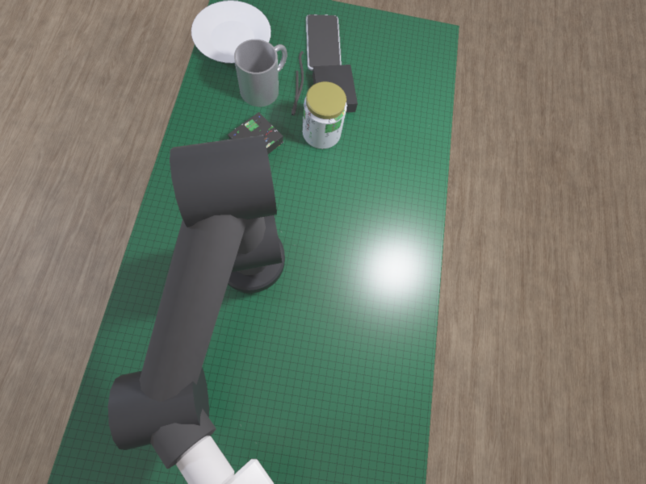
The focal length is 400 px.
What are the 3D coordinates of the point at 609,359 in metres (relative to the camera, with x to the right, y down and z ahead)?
(1.127, 0.462, 1.563)

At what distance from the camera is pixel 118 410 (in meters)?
0.475

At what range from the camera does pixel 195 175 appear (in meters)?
0.403

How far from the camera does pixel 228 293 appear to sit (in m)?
0.704

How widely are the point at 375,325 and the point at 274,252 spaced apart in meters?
0.250

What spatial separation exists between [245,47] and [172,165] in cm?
46.4

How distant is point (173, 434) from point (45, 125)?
5.596 feet

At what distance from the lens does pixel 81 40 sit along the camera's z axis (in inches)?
71.20

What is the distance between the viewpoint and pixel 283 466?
629 mm

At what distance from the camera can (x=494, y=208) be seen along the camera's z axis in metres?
1.722

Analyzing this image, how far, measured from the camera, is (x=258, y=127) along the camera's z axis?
77.9cm

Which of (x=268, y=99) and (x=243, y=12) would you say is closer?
(x=268, y=99)

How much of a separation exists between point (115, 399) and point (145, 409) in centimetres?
4.0

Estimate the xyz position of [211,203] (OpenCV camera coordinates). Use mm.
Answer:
(-117, -40, 414)

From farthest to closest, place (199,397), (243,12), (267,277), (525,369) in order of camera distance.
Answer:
(525,369) → (243,12) → (267,277) → (199,397)

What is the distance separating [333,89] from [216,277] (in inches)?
17.06

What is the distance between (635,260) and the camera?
170.1 cm

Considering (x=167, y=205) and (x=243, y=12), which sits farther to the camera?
(x=243, y=12)

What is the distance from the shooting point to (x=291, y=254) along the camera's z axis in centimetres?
73.5

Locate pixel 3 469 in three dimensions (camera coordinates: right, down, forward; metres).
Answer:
(-1.038, 0.741, 1.291)

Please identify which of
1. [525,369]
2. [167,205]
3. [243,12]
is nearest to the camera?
[167,205]

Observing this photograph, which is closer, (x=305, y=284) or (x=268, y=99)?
(x=305, y=284)

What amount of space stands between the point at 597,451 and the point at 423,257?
1.306 metres
